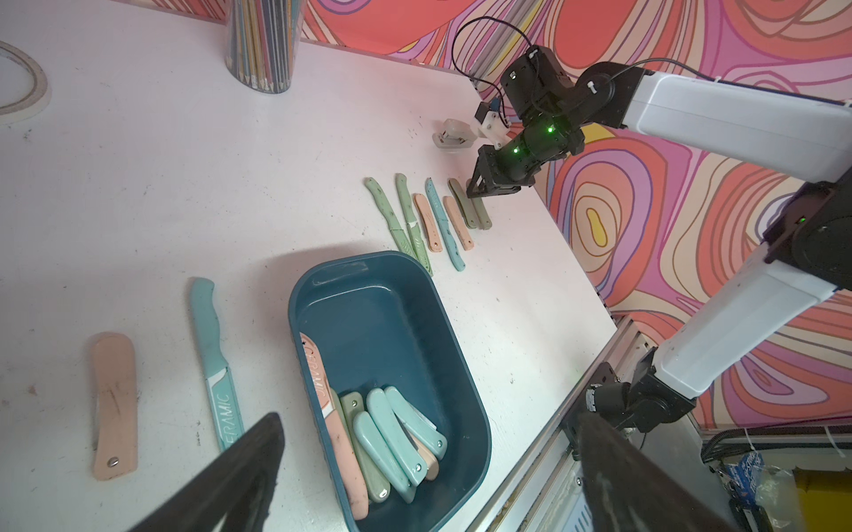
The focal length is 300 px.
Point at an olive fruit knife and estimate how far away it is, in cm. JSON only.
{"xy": [483, 216], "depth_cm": 55.4}
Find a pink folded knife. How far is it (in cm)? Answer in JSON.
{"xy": [113, 404], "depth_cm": 22.2}
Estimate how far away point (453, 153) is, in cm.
60.6
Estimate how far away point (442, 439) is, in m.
0.33
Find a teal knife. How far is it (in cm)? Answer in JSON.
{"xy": [214, 360], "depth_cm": 26.3}
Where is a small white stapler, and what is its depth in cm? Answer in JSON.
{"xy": [453, 134], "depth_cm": 57.7}
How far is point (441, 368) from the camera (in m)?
0.35
